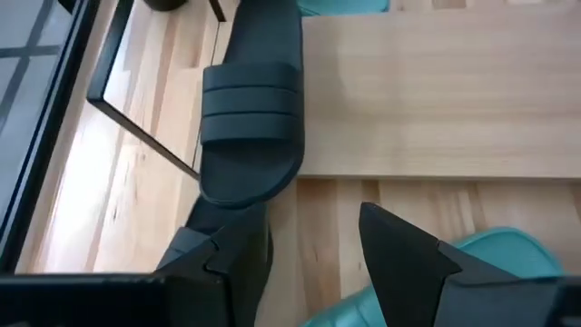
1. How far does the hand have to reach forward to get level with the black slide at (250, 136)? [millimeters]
141 millimetres
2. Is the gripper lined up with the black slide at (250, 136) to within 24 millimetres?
No
